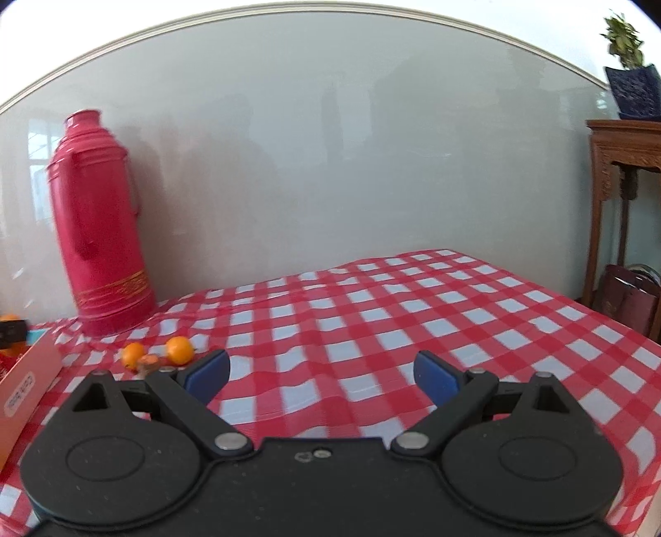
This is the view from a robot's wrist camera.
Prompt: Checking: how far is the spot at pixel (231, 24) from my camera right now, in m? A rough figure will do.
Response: 0.41 m

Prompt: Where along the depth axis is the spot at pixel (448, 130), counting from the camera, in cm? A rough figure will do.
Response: 55 cm

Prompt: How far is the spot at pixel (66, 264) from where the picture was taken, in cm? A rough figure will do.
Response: 35 cm

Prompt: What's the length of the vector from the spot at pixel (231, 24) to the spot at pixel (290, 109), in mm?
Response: 227 mm

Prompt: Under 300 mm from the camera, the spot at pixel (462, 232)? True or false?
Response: False

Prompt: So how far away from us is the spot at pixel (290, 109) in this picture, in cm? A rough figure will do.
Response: 49 cm

